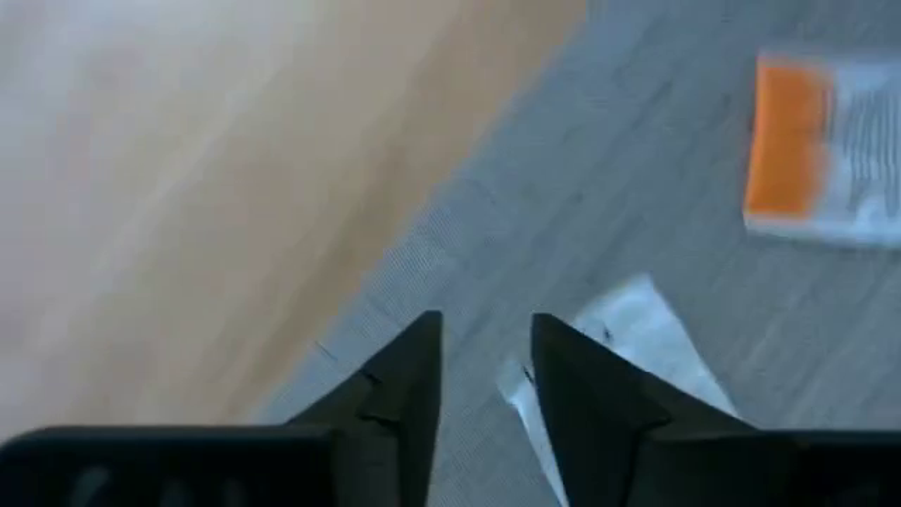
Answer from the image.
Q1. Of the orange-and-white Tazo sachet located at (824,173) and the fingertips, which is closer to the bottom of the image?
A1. The fingertips

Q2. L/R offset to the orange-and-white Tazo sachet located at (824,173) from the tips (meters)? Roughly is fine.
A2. Right 0.12 m

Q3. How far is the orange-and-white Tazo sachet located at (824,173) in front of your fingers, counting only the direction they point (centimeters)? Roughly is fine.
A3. 7 cm

